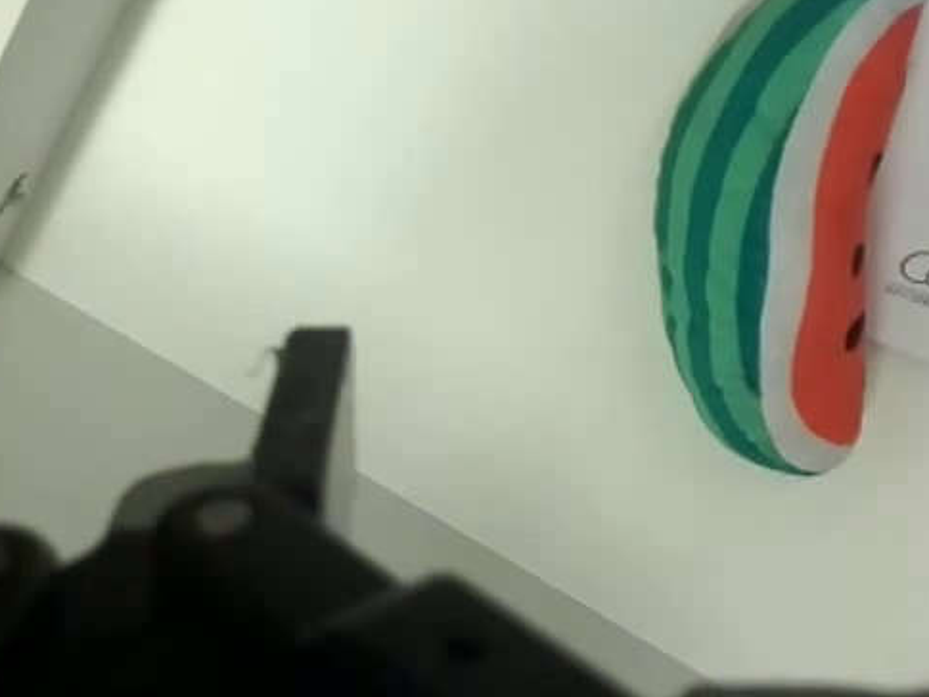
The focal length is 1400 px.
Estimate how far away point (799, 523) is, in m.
0.405
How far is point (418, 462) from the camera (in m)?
0.418
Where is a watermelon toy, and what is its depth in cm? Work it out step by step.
Location: (793, 94)
Edges: (659, 185), (867, 217)
Apparent size = √((867 - 659)² + (217 - 185)²) = 210 px
Real size ≈ 4.7 cm
Depth = focal length · real size / apparent size = 1400 · 4.7 / 210 = 31.3 cm
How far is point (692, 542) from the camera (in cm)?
41.4
